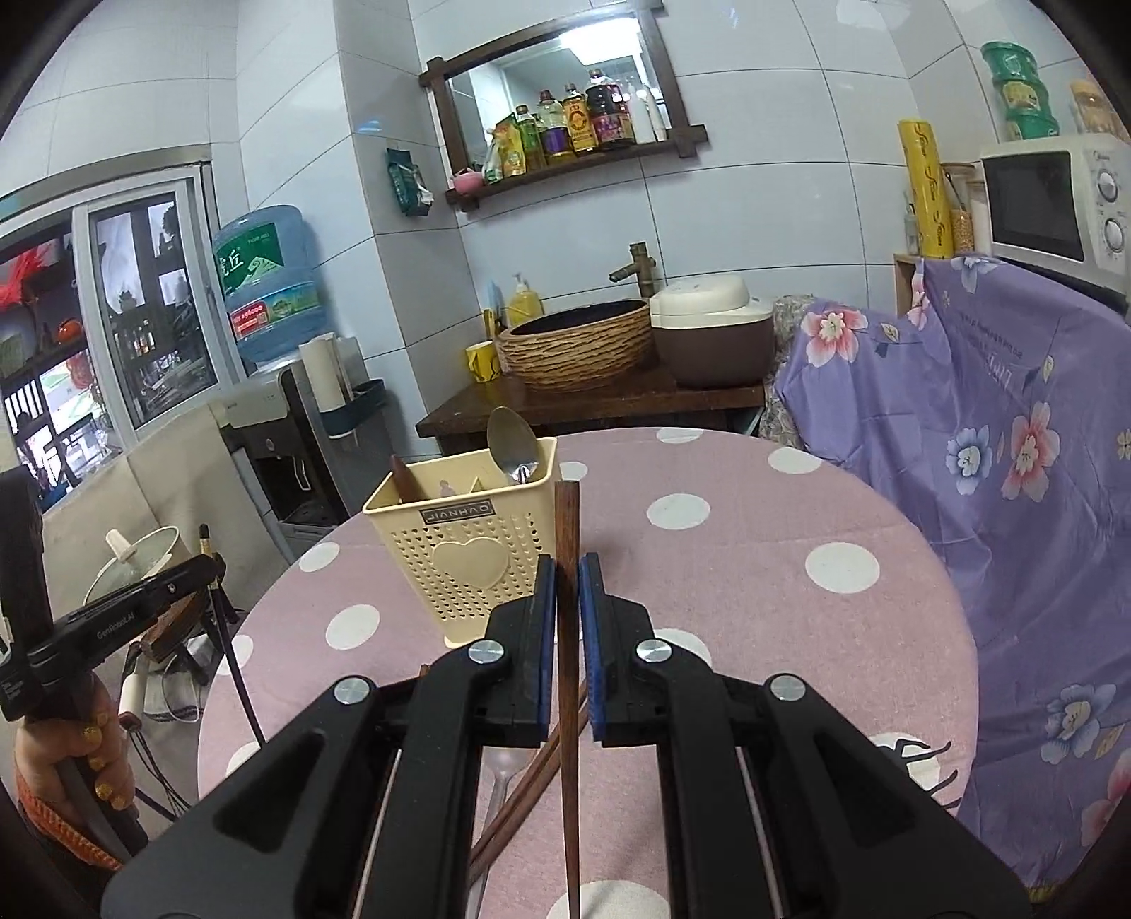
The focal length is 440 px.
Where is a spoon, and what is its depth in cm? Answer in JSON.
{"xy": [512, 445], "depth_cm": 32.2}
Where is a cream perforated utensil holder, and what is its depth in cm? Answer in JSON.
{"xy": [469, 550], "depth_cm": 29.5}
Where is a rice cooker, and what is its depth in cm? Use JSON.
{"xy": [712, 333], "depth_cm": 69.2}
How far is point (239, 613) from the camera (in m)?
0.617
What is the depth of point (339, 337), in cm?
103.9
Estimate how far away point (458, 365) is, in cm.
120.3
